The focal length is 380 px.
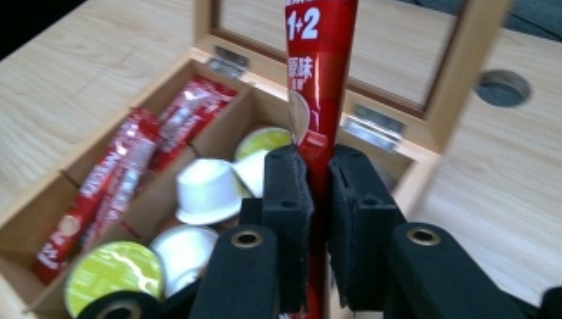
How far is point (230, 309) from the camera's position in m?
0.054

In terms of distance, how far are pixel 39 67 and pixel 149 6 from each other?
0.162 m

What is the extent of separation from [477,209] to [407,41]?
0.201 meters

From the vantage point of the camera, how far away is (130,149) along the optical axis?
0.901 feet

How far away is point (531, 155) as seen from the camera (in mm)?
311

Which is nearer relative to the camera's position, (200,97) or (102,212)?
(102,212)

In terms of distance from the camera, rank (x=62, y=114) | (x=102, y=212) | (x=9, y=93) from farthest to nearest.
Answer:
(x=9, y=93), (x=62, y=114), (x=102, y=212)

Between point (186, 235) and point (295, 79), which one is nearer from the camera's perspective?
point (295, 79)

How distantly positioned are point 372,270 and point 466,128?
0.301 metres

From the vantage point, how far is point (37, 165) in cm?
38.3

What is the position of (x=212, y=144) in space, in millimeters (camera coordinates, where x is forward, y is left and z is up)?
(289, 52, 11)

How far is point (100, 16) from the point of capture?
0.520 metres

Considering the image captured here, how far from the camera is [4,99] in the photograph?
45.0 centimetres

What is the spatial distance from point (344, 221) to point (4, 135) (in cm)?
46.2

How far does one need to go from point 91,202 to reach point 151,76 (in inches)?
7.82

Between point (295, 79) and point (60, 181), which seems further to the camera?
point (60, 181)

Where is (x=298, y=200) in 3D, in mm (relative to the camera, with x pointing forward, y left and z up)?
(77, -4, -8)

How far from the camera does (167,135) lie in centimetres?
30.5

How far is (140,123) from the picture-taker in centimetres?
28.1

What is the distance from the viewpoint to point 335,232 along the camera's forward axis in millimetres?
87

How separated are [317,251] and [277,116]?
0.215 metres

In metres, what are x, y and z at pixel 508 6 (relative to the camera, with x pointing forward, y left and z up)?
(0.190, -0.116, 0.078)

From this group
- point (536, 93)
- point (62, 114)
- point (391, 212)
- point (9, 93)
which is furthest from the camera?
point (9, 93)
